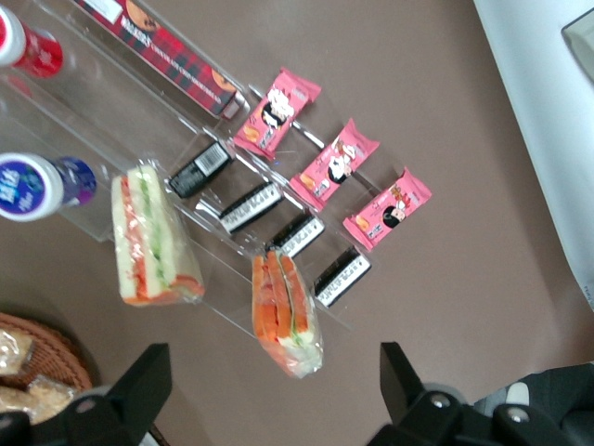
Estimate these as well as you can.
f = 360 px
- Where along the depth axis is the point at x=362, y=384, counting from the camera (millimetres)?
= 600
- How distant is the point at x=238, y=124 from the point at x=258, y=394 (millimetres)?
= 429
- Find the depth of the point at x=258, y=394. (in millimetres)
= 588
